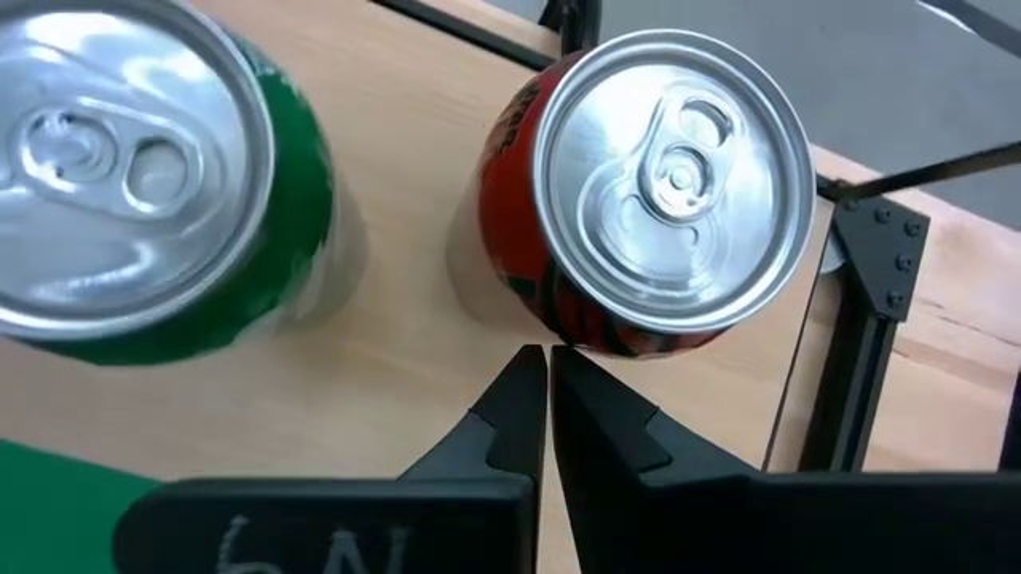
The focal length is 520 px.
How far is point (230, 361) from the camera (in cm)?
18.9
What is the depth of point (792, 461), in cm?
28.0
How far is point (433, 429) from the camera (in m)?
0.203
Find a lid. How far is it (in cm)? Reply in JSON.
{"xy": [675, 174], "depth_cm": 8.6}
